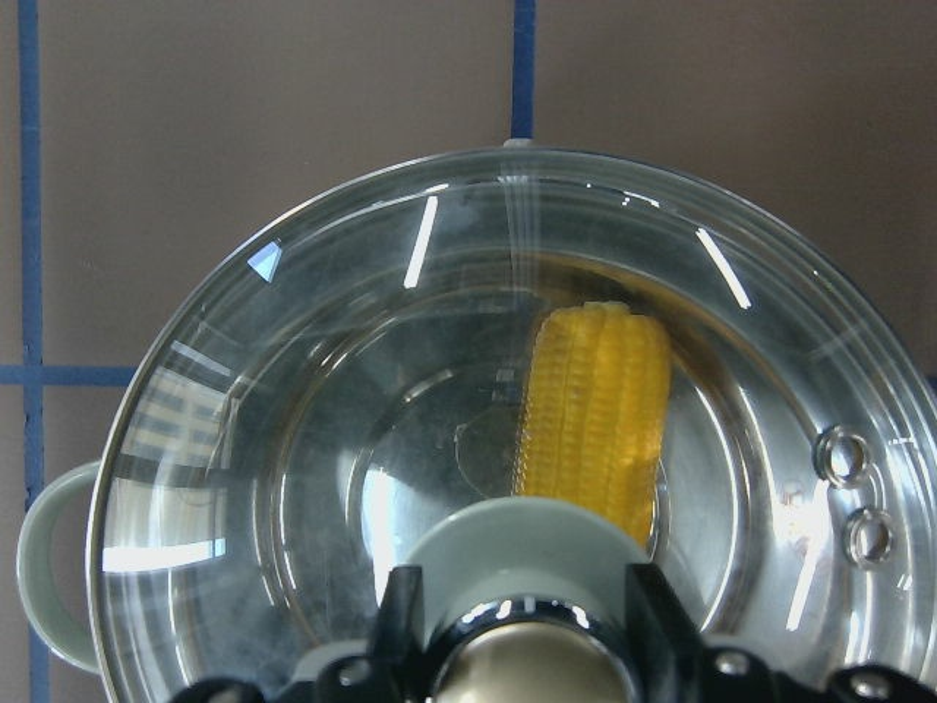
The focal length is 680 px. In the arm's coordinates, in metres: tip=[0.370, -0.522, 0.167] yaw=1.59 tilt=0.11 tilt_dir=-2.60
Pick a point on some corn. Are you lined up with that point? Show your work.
Corn: at (600, 366)
Going straight down, the gripper lands at: (523, 601)
Offset right in the picture: about 0.028 m
Offset up in the picture: about 0.053 m
Picture right, in the arm's axes = (cos(yaw), sin(yaw)) = (cos(1.59), sin(1.59)) = (-0.019, 1.000)
Picture up, in the arm's axes = (-sin(yaw), cos(yaw)) = (-1.000, -0.019)
Move = offset right * picture right + offset up * picture up = 0.028 * (-0.019, 1.000) + 0.053 * (-1.000, -0.019) = (-0.054, 0.027) m
Target = tip + move = (0.370, -0.522) + (-0.054, 0.027) = (0.316, -0.495) m
Distance to move = sqrt((-0.054)^2 + 0.027^2) = 0.060 m
Lined up (within 0.02 m)? 0.060 >= 0.02, so no
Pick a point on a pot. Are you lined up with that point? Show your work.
Pot: at (327, 399)
Going straight down, the gripper lands at: (523, 601)
Offset right in the picture: about -0.069 m
Offset up in the picture: about 0.042 m
Picture right, in the arm's axes = (cos(yaw), sin(yaw)) = (cos(1.59), sin(1.59)) = (-0.019, 1.000)
Picture up, in the arm's axes = (-sin(yaw), cos(yaw)) = (-1.000, -0.019)
Move = offset right * picture right + offset up * picture up = -0.069 * (-0.019, 1.000) + 0.042 * (-1.000, -0.019) = (-0.041, -0.070) m
Target = tip + move = (0.370, -0.522) + (-0.041, -0.070) = (0.329, -0.592) m
Distance to move = sqrt((-0.041)^2 + (-0.070)^2) = 0.081 m
Lined up (within 0.02 m)? 0.081 >= 0.02, so no
